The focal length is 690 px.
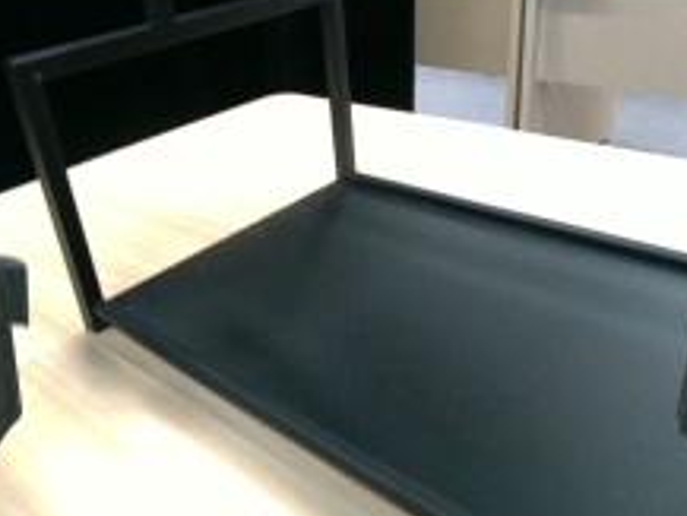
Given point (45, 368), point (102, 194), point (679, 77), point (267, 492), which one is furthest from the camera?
point (679, 77)

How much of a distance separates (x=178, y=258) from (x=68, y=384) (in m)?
0.121

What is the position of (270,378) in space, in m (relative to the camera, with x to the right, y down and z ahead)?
(-0.033, 0.053, 0.306)

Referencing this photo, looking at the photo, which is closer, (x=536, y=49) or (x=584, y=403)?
(x=584, y=403)

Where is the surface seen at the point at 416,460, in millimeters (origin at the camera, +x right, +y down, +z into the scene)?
(26, 76, 263)

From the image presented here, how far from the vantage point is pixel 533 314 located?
1.112ft

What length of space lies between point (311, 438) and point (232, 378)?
0.051 m

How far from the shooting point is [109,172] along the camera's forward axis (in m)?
0.550

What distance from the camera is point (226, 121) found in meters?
0.645

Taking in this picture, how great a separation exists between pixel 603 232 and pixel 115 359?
0.269m

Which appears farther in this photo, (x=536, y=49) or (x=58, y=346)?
(x=536, y=49)

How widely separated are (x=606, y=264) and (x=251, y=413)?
0.203 metres

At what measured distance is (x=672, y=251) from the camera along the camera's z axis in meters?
0.374

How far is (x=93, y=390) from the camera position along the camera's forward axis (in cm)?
31.5

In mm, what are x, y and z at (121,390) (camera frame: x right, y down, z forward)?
(-104, 62, 316)

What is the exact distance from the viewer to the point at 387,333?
0.330 meters

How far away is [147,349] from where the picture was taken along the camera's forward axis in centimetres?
33.8

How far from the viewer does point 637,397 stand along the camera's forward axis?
0.951 ft

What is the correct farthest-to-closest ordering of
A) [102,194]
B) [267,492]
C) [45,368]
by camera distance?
[102,194] → [45,368] → [267,492]

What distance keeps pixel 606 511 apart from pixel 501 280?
14.5cm

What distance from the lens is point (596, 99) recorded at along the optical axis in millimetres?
1722

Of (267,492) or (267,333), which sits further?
(267,333)

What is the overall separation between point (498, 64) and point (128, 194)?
1.485 metres
